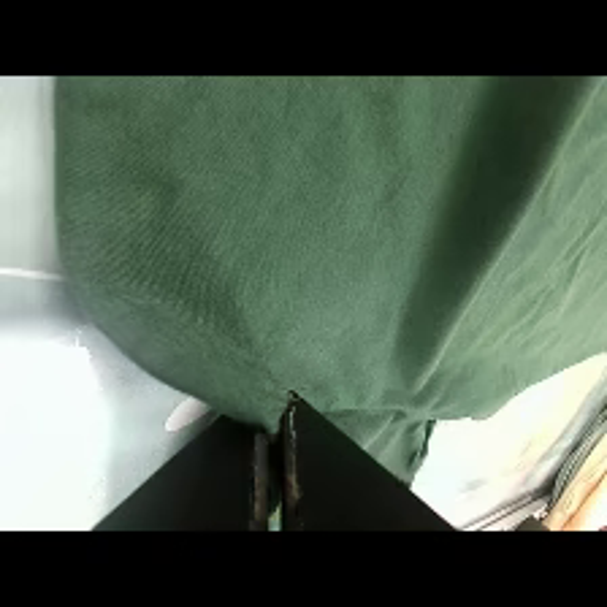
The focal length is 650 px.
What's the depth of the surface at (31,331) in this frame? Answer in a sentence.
The surface at (31,331) appears at a camera distance of 14.0 cm.

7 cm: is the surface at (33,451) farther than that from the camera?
yes

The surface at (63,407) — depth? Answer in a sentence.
The surface at (63,407) appears at a camera distance of 15.8 cm.

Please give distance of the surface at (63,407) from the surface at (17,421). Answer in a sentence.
The distance separating the surface at (63,407) and the surface at (17,421) is roughly 1.1 cm.

